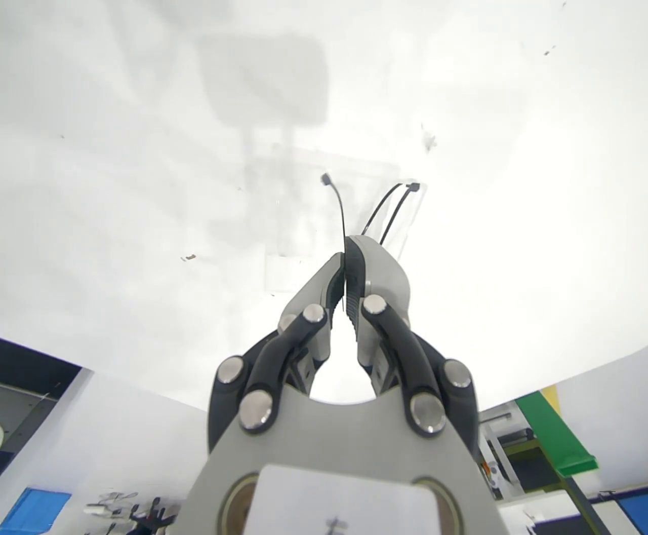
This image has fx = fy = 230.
depth of the spot at pixel (430, 312)
25.8cm
What's the camera depth reading for the spot at pixel (430, 40)?
13.1cm
From the spot at pixel (348, 261), how far is the spot at pixel (167, 140)?
14.0cm
